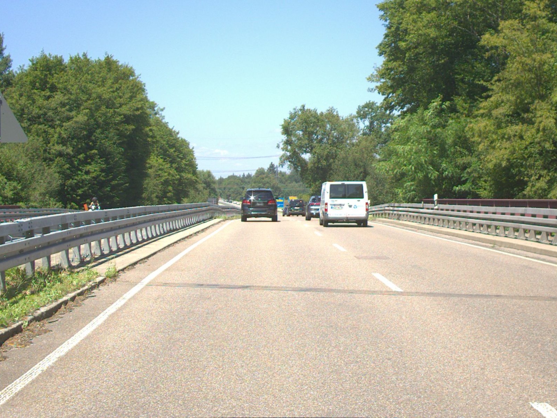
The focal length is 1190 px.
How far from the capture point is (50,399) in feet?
26.9

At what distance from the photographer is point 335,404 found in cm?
786

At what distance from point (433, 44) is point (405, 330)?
174 ft

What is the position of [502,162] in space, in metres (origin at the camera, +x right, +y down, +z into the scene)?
(10.27, -2.10, 54.63)

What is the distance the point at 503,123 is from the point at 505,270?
33.9 m

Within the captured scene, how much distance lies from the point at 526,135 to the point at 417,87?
54.1 ft

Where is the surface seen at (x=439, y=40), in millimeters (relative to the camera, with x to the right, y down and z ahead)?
(8534, -8834, 63181)

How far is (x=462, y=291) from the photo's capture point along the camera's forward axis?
1576 cm

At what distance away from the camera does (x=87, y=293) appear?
50.4 feet

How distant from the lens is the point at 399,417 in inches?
296

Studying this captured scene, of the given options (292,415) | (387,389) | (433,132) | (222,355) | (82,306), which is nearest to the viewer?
(292,415)

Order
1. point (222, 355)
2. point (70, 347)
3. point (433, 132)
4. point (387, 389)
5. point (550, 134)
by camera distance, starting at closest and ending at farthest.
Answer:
point (387, 389) → point (222, 355) → point (70, 347) → point (550, 134) → point (433, 132)

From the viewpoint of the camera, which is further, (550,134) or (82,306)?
(550,134)

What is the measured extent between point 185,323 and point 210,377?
350cm

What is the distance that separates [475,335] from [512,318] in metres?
1.42

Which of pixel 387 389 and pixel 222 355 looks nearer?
pixel 387 389

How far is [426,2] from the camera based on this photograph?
200ft

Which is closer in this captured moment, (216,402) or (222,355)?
(216,402)

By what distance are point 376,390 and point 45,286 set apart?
812cm

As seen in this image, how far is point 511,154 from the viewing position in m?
52.0

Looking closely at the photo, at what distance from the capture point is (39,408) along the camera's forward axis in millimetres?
7878

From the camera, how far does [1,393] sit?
8461 mm

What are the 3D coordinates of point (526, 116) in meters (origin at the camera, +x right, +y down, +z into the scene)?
(11.94, -4.43, 57.40)
